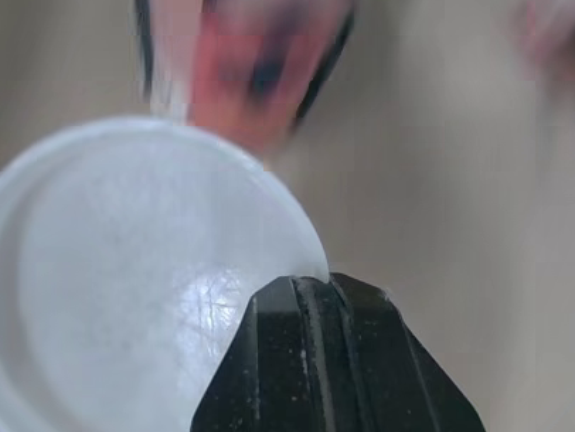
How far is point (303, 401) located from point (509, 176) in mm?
208

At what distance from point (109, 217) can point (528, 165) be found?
201mm

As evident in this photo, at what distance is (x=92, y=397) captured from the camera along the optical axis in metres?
0.105

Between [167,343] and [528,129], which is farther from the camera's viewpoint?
[528,129]

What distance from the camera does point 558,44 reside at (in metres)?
0.248

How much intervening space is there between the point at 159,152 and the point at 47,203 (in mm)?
23

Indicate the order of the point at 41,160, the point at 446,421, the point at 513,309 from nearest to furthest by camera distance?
the point at 446,421 < the point at 41,160 < the point at 513,309

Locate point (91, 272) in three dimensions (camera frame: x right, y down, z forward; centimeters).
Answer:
(-3.9, 1.1, 10.7)

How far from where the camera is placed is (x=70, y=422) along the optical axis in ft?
0.337

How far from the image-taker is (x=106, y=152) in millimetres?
104

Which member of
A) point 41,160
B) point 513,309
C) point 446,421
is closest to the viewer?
point 446,421

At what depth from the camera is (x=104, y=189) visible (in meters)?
0.105

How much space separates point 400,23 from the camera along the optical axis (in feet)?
0.822

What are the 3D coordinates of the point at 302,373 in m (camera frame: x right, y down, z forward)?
(0.002, 0.019, 0.065)

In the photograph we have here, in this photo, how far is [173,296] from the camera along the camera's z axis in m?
0.110

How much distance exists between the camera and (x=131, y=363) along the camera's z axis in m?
0.108

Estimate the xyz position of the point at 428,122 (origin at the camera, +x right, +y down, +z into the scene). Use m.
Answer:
(0.060, -0.040, 0.240)

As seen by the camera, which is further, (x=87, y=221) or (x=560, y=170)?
(x=560, y=170)

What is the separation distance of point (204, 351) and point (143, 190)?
3.4cm

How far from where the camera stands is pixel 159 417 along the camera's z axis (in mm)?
107

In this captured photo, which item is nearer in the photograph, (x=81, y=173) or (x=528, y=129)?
(x=81, y=173)

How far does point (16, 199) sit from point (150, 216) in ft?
0.081

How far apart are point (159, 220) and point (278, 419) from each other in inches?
2.31
